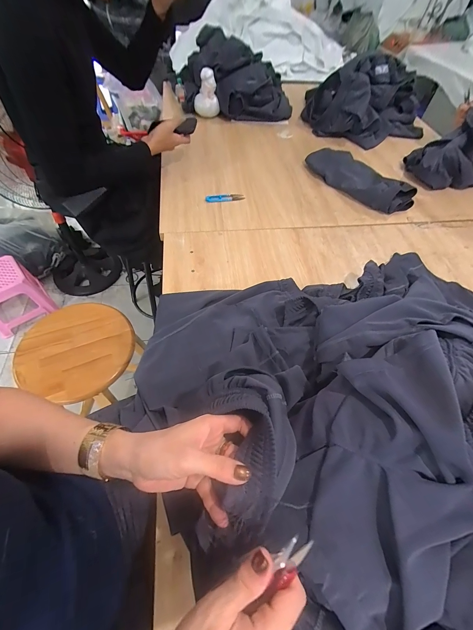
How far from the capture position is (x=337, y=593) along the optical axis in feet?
0.85

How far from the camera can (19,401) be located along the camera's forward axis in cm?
29.3

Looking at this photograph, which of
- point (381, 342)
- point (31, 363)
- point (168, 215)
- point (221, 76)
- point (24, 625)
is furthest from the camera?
point (221, 76)

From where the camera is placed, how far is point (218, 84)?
1043mm

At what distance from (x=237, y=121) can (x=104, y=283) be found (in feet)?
3.61

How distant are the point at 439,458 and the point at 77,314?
32.59 inches

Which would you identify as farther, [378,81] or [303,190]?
[378,81]

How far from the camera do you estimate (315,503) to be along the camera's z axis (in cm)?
29.6

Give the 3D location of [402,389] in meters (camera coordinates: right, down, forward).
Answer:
(0.193, 0.087, 0.314)

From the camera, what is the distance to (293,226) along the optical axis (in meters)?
0.77

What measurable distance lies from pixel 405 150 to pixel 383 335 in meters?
1.03

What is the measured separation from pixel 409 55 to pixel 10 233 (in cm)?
274.5

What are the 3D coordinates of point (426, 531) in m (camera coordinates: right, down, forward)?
(0.192, 0.219, 0.272)

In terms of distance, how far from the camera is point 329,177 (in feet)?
2.85

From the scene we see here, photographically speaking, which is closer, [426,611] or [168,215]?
[426,611]

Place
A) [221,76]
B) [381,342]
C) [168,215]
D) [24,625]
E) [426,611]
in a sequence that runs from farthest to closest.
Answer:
[221,76] > [168,215] > [381,342] > [426,611] > [24,625]

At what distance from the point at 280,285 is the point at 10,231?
4.832 feet

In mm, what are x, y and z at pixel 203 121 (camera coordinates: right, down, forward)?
(-135, -796, 1105)

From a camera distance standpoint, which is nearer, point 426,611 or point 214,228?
point 426,611

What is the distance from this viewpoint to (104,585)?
0.996 feet

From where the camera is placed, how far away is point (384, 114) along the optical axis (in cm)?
109.1

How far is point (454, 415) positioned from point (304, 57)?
1821mm

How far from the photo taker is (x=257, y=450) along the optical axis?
0.26 m
